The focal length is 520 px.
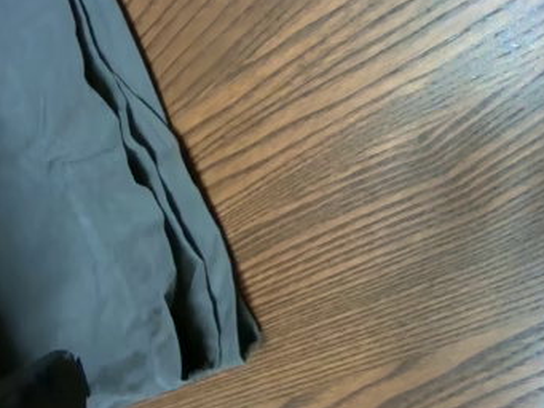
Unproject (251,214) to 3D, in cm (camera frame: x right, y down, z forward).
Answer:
(-1.0, 0.5, 27.5)

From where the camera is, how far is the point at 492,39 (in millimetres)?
195

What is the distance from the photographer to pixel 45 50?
31.8 centimetres

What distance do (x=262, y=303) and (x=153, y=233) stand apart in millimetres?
76

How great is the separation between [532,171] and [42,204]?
11.55 inches

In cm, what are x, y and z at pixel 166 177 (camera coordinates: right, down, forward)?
(-5.8, -1.5, 29.7)

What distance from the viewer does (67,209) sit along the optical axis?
0.34 m

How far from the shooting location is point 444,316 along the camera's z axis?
0.766 ft

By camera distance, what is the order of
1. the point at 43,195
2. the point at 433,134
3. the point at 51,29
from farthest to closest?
the point at 43,195 → the point at 51,29 → the point at 433,134

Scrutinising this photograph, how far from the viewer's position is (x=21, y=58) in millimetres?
329

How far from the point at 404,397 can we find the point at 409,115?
0.14m

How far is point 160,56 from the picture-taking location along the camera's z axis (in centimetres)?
28.0

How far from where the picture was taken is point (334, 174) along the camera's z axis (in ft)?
0.80

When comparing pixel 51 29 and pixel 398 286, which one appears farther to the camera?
pixel 51 29

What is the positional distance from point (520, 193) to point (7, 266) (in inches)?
13.34

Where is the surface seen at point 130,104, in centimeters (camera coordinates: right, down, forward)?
(-7.8, -5.6, 29.8)

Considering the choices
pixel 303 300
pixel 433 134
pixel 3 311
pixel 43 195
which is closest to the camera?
pixel 433 134

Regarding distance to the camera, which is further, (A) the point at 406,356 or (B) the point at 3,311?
(B) the point at 3,311

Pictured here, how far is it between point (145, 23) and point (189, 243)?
0.12m

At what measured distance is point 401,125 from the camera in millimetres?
223

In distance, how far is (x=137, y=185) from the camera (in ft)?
1.01

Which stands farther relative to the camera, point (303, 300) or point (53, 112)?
point (53, 112)
